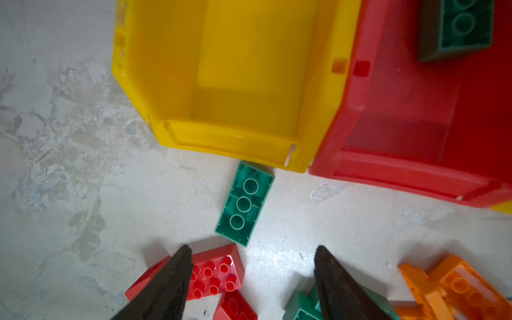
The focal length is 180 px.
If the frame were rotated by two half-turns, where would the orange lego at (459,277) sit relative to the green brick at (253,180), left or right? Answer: Right
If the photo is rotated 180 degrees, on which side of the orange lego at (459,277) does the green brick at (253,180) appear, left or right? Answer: Right
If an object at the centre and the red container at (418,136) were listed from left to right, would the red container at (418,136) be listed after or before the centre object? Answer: After
